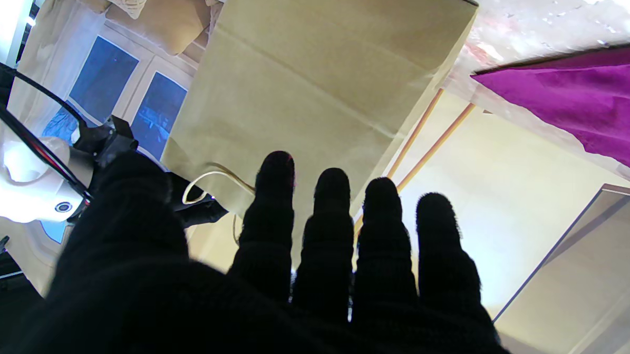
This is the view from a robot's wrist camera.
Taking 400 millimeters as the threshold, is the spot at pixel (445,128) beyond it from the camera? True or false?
true
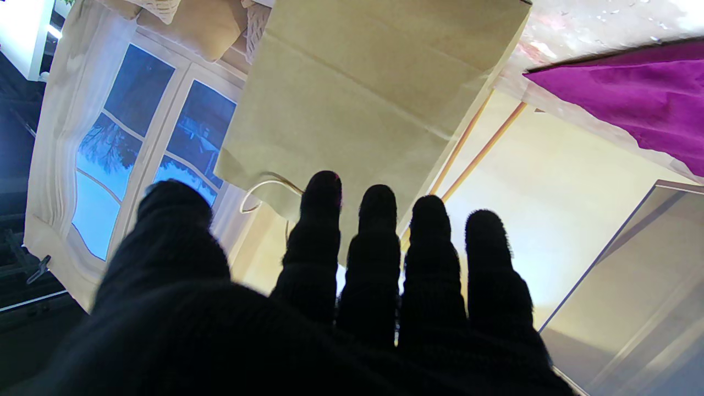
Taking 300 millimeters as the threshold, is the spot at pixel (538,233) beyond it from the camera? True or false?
true
